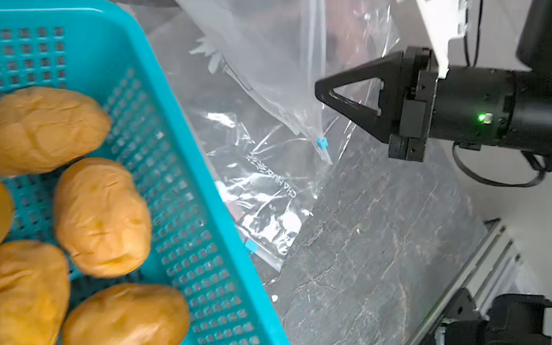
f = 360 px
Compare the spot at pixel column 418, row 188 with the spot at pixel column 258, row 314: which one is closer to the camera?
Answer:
spot at pixel column 258, row 314
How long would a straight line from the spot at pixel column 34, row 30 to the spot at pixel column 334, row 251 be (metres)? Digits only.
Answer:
0.362
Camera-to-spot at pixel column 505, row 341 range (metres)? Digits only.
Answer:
0.375
